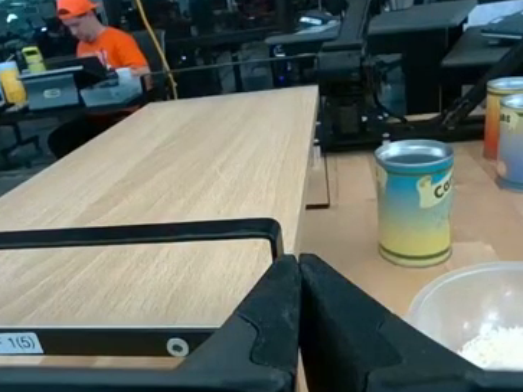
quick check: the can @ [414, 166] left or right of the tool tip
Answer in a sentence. The can @ [414, 166] lies to the gripper's right.
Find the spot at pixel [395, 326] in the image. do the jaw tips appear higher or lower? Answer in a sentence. In the image, the jaw tips appear higher than the spot at pixel [395, 326].
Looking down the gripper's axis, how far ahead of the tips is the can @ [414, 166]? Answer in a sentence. The approach depth from the fingertips to the can @ [414, 166] is about 27.4 cm.
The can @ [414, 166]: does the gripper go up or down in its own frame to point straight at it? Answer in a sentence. For pointing at the can @ [414, 166], the required vertical shift in the gripper frame is down.
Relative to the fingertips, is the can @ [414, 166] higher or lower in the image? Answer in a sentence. The can @ [414, 166] is higher in the image.
